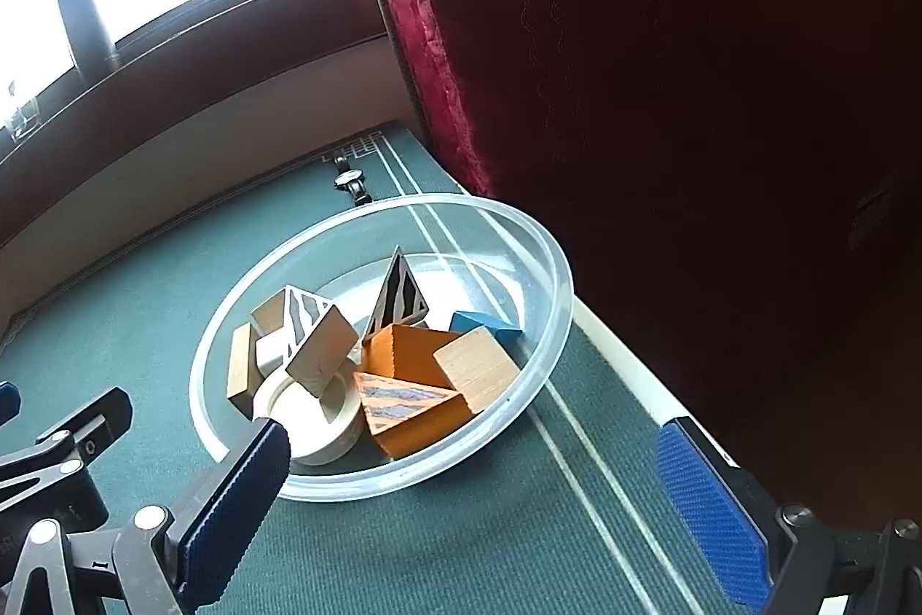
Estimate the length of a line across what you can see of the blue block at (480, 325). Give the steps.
Real size ≈ 3.9 cm
Edges: (451, 318), (521, 336)
Apparent size = √((521 − 451)² + (336 − 318)²) = 72 px
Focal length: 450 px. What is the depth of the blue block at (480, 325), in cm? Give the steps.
Distance from the camera = focal length × real size ÷ apparent size = 450 × 3.9 ÷ 72 = 24.4 cm
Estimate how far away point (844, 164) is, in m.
0.55
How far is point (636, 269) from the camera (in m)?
0.49
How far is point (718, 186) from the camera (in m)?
0.47
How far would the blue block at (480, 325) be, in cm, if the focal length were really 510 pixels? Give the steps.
Distance from the camera = focal length × real size ÷ apparent size = 510 × 3.9 ÷ 72 = 27.6 cm
